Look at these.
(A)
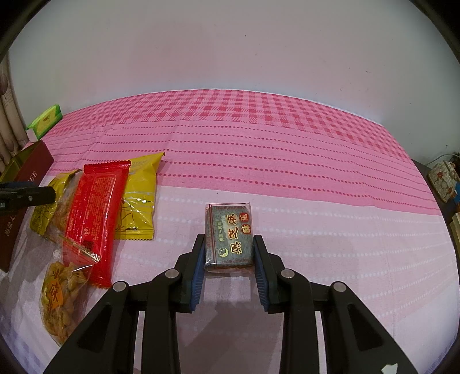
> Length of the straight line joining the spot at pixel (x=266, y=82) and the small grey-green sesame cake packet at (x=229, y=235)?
Around 36.3 cm
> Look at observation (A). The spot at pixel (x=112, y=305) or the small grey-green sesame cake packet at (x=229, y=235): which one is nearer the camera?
The spot at pixel (x=112, y=305)
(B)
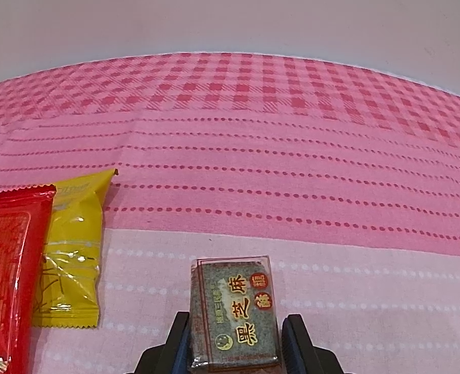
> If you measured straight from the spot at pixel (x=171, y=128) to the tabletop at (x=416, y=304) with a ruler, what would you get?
Around 20.3 cm
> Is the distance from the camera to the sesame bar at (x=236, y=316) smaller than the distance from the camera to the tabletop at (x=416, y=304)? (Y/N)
Y
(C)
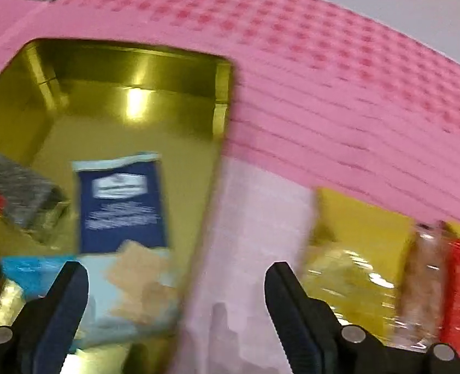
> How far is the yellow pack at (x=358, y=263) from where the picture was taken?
Around 19.0 cm
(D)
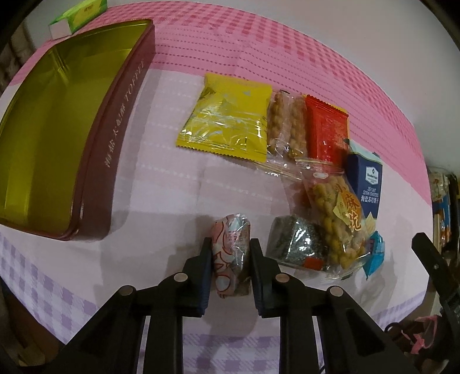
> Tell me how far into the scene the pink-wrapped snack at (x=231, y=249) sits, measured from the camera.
Around 10.1 cm
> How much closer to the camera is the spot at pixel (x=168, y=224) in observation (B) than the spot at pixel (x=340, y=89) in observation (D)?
7.2 cm
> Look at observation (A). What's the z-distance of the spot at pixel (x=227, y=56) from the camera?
Around 29.3 cm
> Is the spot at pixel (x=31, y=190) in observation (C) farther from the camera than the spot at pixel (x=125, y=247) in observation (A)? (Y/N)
Y
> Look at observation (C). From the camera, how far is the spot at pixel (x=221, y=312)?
Around 18.7 cm
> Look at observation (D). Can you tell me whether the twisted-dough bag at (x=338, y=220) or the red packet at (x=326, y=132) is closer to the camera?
The twisted-dough bag
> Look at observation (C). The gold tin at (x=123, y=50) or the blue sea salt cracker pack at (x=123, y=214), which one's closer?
The blue sea salt cracker pack
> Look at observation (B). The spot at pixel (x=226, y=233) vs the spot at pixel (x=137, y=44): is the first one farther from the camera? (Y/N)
N
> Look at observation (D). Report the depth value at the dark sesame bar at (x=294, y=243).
Around 11.6 cm
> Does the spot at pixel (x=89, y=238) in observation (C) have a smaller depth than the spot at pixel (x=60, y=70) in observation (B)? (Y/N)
Y
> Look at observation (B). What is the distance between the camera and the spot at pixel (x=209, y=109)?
Around 26.0 cm
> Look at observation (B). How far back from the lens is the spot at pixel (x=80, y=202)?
Around 15.1 cm
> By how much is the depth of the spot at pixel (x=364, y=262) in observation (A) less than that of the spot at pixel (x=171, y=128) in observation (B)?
12.4 cm
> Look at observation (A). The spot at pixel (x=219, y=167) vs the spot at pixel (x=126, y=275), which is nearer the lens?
The spot at pixel (x=126, y=275)
